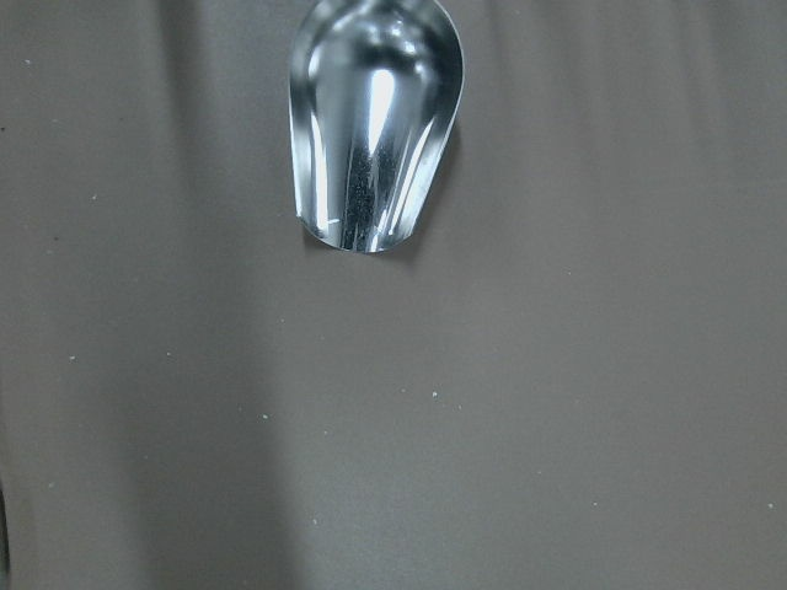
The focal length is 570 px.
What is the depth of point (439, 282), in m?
0.35
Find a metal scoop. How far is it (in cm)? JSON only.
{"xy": [378, 66], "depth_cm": 32.1}
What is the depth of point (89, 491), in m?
0.33
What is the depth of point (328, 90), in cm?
31.8
